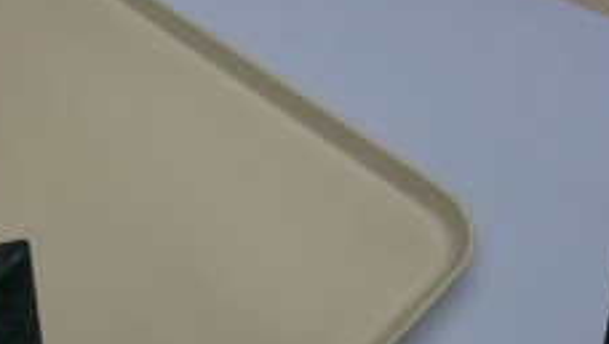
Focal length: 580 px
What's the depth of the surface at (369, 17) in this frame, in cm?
I'd estimate 39.1 cm.

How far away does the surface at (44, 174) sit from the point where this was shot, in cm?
Depth: 26.6 cm.

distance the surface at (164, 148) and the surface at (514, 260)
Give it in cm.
My estimate is 17.3 cm.

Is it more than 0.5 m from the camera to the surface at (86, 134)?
No

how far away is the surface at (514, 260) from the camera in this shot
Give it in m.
0.262 m.

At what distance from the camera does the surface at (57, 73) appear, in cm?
About 31.8 cm.

